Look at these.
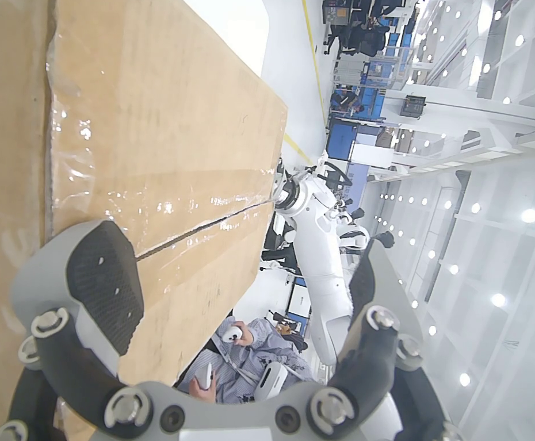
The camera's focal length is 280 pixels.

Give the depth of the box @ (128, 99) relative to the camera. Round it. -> It's about 0.1 m away.
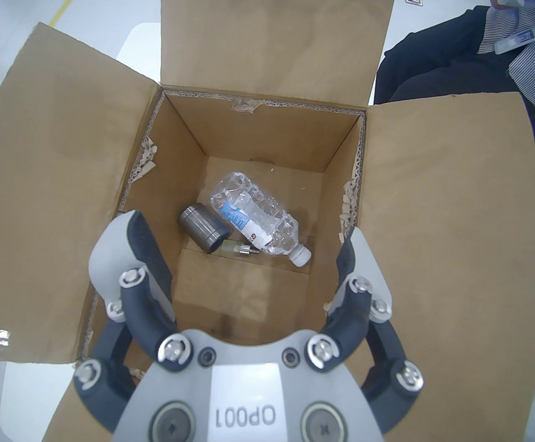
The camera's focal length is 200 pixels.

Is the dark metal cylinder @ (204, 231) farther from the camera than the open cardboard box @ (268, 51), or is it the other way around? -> The dark metal cylinder is farther.
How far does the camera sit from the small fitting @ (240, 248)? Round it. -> The depth is 0.3 m.
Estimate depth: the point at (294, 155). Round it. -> About 0.3 m from the camera.
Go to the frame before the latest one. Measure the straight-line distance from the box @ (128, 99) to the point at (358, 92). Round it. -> 8.7 m
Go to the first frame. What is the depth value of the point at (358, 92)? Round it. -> Maybe 7.7 m.
